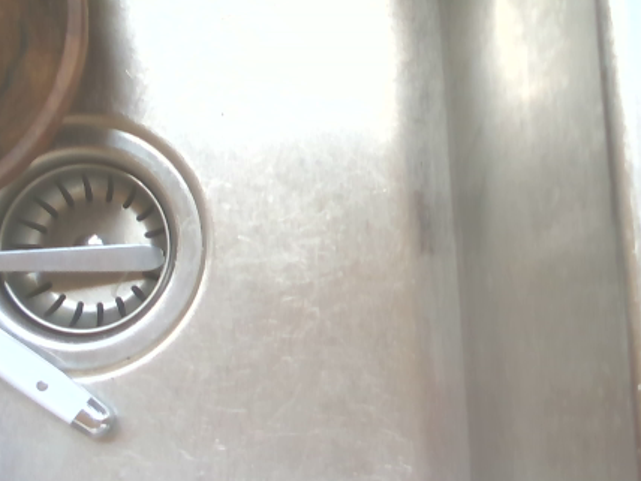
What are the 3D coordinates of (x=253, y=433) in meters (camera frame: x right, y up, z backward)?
(-0.030, -0.088, -0.417)

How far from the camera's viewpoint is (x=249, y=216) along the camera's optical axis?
422mm

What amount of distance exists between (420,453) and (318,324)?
74 millimetres

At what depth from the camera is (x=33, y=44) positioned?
1.317ft

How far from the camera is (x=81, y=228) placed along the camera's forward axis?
428 mm

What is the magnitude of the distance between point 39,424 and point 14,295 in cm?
6.0

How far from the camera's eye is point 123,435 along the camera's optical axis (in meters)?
0.42

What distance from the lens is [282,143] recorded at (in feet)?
1.39

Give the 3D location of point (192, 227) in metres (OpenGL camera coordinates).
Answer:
(-0.060, 0.006, -0.423)

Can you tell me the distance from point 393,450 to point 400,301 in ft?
0.22

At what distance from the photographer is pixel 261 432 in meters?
0.42

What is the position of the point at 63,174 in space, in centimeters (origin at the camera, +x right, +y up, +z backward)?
(-12.0, 3.1, -42.3)

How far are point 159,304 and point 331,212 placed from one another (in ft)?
0.30

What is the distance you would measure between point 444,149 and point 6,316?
21.5cm

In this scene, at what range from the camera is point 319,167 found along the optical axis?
0.42 meters

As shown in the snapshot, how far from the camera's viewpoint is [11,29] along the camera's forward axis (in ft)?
1.32

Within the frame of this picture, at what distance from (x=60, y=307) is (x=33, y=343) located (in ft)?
0.07

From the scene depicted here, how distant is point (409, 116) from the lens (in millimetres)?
424
